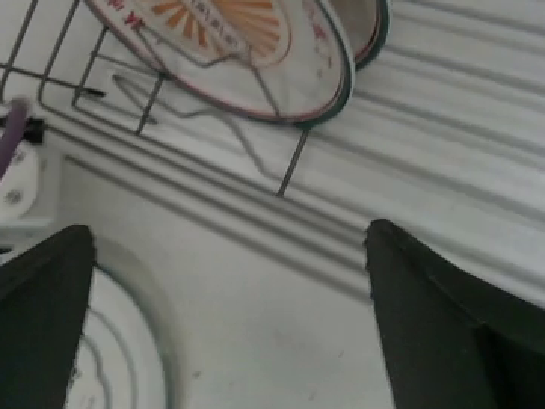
**What's the distance between point (53, 210) and point (68, 367)? (in millimeters) Number only.**
159

**Range to point (53, 210)? (in millimeters) Number only.**
275

**Report the depth value at point (115, 74). (in millimeters) Number only.**
422

**How far does point (254, 375) sit from point (455, 370)? (in millimeters) Number only.**
287

